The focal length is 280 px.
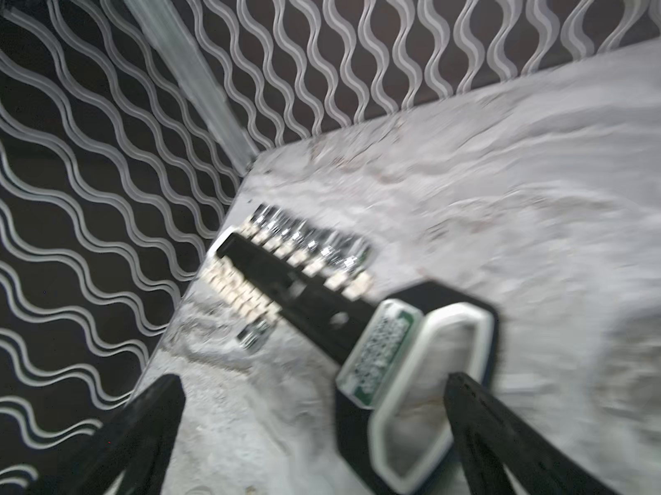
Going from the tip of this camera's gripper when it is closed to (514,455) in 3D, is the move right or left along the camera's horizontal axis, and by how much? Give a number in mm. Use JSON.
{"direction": "right", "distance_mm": 48}

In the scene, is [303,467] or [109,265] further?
[109,265]

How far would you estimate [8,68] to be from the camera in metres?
0.245

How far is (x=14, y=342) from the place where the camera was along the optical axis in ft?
0.794

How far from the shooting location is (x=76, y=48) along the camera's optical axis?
30.1cm

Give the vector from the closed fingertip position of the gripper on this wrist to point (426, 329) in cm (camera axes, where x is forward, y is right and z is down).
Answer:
(9.9, 7.0, 0.6)

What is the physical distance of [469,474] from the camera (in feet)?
0.291

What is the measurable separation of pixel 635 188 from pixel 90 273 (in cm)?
52.1

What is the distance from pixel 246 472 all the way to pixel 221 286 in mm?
163

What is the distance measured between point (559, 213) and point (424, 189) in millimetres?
115

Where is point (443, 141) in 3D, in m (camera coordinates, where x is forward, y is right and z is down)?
(0.350, 0.140, -0.126)

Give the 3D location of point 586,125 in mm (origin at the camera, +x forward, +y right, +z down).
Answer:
(287, 255, -115)

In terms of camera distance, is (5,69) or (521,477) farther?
(5,69)

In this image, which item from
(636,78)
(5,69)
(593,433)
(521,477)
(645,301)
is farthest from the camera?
(636,78)

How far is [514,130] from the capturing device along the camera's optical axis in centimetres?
31.8

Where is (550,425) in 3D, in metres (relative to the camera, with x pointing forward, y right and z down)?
(0.164, 0.120, 0.091)

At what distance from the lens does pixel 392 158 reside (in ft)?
1.195

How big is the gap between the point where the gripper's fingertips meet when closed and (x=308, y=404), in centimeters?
13.0

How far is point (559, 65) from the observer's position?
378 mm

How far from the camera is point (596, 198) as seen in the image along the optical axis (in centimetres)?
23.6

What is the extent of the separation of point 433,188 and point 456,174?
2.9 cm

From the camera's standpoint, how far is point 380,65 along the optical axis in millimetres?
422

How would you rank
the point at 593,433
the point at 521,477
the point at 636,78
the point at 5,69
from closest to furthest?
the point at 521,477 < the point at 593,433 < the point at 5,69 < the point at 636,78

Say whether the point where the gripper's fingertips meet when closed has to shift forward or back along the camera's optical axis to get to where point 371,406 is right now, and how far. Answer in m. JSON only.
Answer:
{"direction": "forward", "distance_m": 0.083}

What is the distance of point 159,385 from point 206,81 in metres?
0.515

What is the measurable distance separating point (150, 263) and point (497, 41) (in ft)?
1.805

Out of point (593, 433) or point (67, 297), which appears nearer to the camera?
point (593, 433)
